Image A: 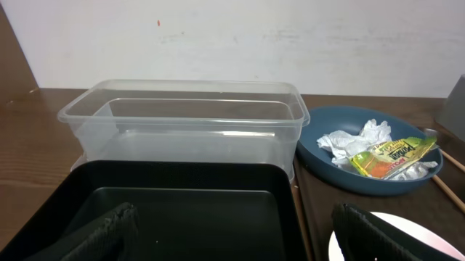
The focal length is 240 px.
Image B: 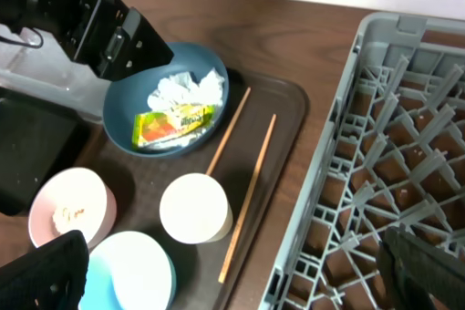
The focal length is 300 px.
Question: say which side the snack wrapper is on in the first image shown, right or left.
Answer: right

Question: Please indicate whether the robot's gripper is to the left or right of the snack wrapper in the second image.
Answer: right

